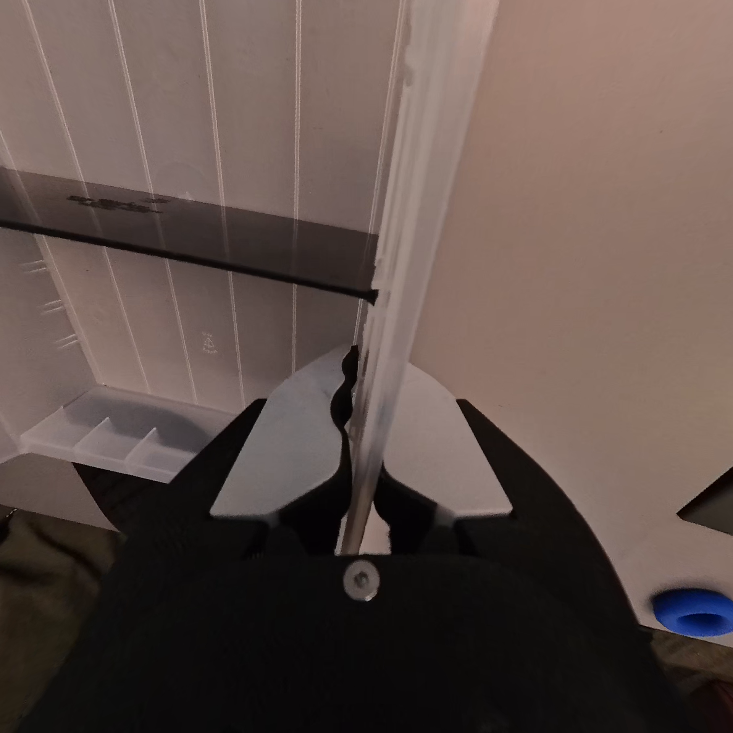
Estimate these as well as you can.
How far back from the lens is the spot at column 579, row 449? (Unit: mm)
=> 188 mm or so.
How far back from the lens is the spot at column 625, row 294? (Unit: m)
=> Approximately 0.14 m.
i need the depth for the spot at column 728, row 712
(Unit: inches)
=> Close to 66 in.
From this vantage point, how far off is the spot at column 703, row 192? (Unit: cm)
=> The camera is 11 cm from the spot at column 703, row 192.
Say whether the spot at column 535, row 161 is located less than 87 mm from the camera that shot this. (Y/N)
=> N.
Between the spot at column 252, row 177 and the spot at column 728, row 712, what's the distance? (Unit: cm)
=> I'd say 323 cm.
